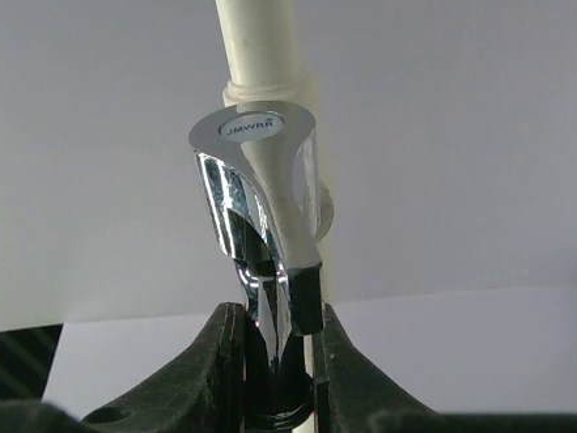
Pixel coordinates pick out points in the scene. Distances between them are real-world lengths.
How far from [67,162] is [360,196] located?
373mm

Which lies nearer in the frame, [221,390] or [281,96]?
[221,390]

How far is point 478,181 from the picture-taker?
2.175 feet

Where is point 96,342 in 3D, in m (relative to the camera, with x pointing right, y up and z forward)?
(-0.343, -0.224, 0.908)

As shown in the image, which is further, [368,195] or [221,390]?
[368,195]

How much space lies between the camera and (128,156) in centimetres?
63.1

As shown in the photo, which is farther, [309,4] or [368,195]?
[368,195]

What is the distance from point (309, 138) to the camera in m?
0.11

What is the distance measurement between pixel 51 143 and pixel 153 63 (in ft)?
0.58

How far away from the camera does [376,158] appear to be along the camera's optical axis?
63.6 cm

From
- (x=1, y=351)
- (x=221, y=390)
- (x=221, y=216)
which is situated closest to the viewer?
(x=221, y=390)

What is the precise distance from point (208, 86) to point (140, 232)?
27.1cm

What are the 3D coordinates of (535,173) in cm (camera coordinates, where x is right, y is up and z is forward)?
(31.6, 5.5, 64.9)

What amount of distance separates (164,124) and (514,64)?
386 millimetres

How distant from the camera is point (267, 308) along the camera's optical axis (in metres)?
0.12

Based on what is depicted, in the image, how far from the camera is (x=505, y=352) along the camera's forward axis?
0.77m

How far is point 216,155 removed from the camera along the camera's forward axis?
108 millimetres

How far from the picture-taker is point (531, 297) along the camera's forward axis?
0.82 m

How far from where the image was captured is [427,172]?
0.65 m

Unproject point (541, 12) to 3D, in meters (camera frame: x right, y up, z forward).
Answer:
(0.241, 0.195, 0.493)

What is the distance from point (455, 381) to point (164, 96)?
0.57m

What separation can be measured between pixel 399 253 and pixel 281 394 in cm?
68.8

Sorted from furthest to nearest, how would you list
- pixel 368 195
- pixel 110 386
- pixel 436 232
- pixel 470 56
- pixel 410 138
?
pixel 110 386 → pixel 436 232 → pixel 368 195 → pixel 410 138 → pixel 470 56
